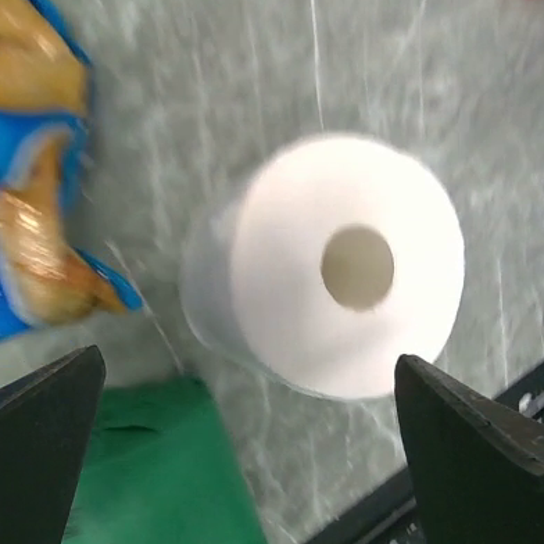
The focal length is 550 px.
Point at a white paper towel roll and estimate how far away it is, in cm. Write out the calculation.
Position in the image: (319, 275)
Endpoints: (275, 375), (387, 145)
Size in pixels = √((387 - 275)² + (375 - 145)²) = 256 px
True size ≈ 10.7 cm
Depth = focal length × true size / size in pixels = 550 × 10.7 / 256 = 23.0 cm
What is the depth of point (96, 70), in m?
0.284
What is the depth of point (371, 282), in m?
0.229
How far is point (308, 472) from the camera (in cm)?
33.2
